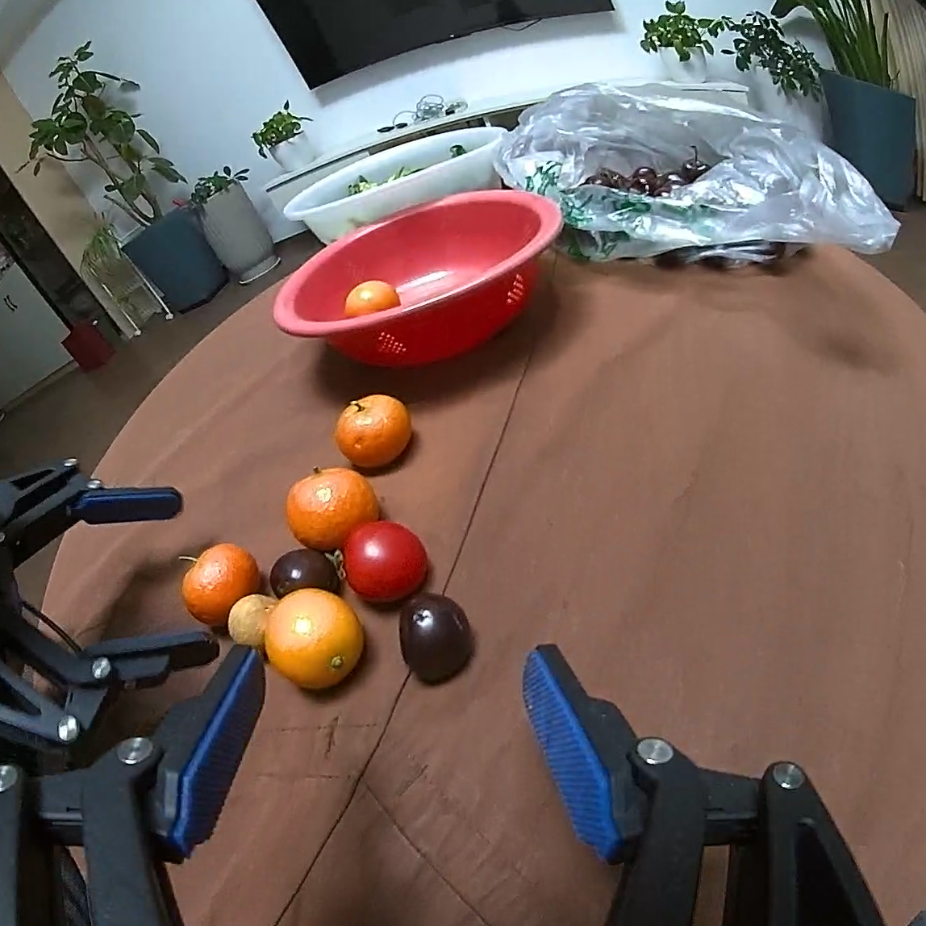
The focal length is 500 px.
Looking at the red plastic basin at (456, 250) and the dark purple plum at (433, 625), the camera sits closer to the dark purple plum.
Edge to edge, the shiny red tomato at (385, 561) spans 0.03 m.
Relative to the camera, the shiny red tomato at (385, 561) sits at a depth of 0.18 m.
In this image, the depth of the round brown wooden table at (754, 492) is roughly 0.16 m.
